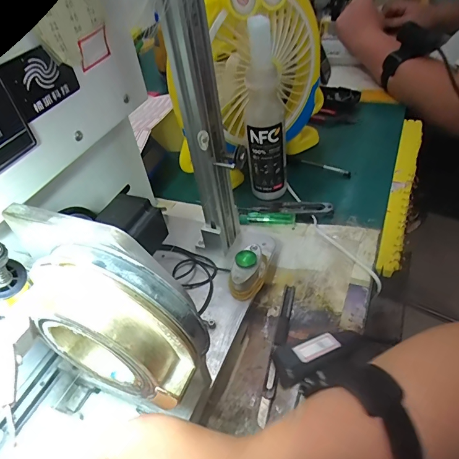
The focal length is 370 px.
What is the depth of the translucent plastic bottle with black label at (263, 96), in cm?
46.5
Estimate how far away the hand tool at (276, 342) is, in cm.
36.6
